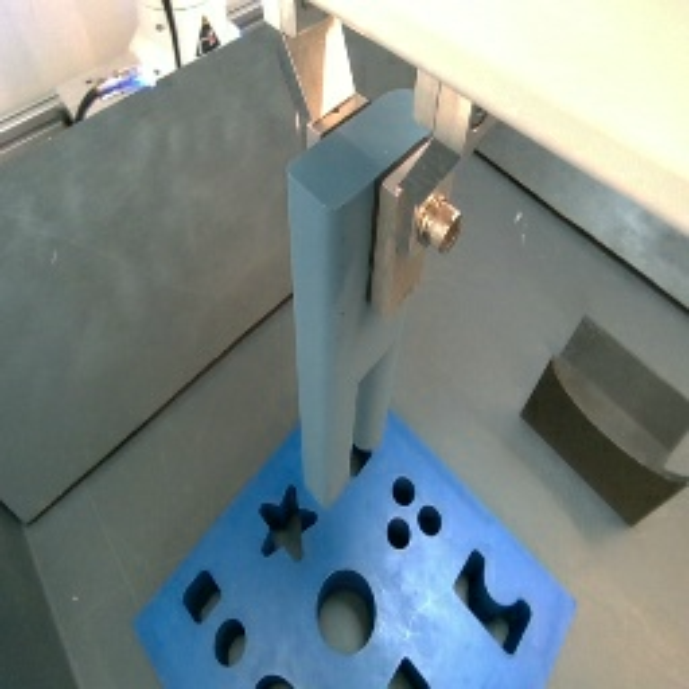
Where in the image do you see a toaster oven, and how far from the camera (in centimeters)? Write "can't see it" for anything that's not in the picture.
can't see it
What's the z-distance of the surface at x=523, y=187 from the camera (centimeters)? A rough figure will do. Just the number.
58
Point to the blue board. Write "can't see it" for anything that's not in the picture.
x=496, y=553
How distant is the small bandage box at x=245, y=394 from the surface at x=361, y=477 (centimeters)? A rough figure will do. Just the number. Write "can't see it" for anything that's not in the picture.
can't see it
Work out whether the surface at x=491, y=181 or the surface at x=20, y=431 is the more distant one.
surface at x=491, y=181
